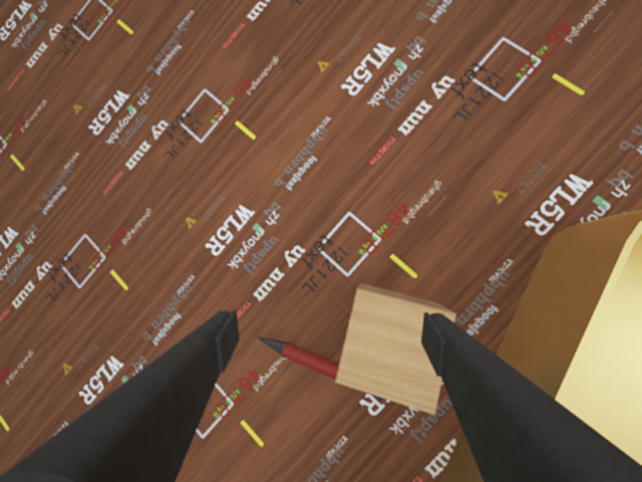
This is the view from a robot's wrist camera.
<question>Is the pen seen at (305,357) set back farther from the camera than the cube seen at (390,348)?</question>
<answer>Yes</answer>
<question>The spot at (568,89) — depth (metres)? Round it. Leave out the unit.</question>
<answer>0.19</answer>
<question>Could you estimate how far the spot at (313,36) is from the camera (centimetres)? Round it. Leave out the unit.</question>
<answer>22</answer>
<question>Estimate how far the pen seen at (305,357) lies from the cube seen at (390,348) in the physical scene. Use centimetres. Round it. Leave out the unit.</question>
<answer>7</answer>
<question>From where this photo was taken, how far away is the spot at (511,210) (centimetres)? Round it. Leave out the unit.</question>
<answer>18</answer>
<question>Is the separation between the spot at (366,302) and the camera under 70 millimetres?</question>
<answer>No</answer>
